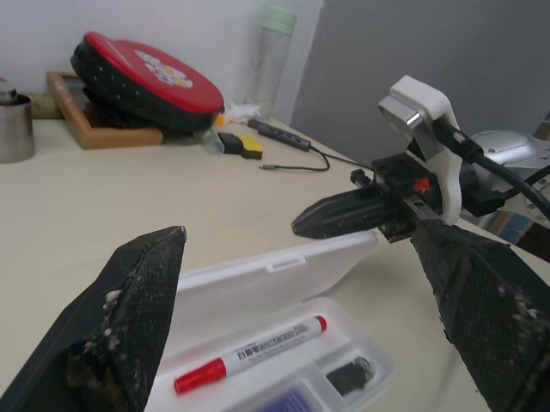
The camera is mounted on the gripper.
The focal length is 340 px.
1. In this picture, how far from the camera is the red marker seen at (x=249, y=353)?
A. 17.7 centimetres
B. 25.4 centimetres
B. 25.4 centimetres
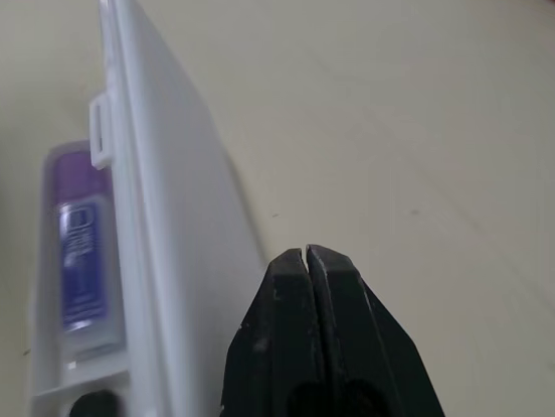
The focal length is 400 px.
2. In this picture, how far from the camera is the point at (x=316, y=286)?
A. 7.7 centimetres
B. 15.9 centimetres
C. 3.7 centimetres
A. 7.7 centimetres
